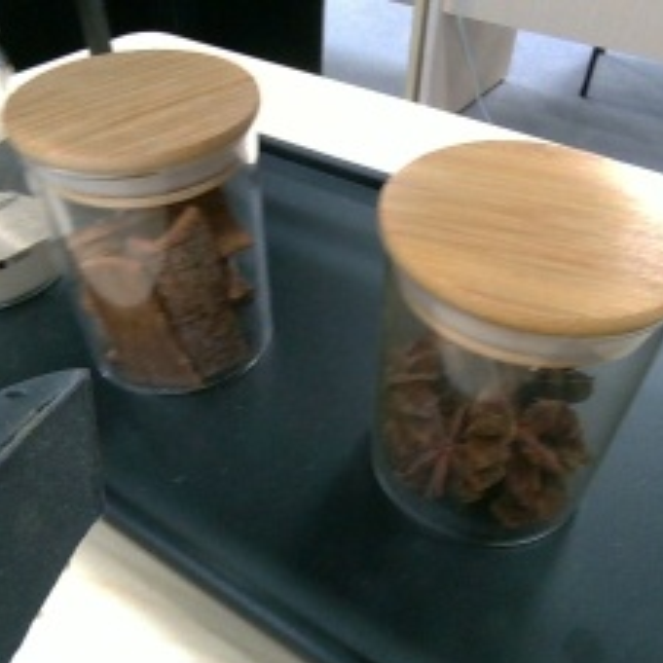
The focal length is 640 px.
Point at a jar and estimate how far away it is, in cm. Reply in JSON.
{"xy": [541, 276], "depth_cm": 11.8}
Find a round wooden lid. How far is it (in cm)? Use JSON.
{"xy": [524, 229], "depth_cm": 12.9}
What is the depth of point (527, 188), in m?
0.141
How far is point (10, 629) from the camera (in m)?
0.063
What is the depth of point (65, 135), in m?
0.153
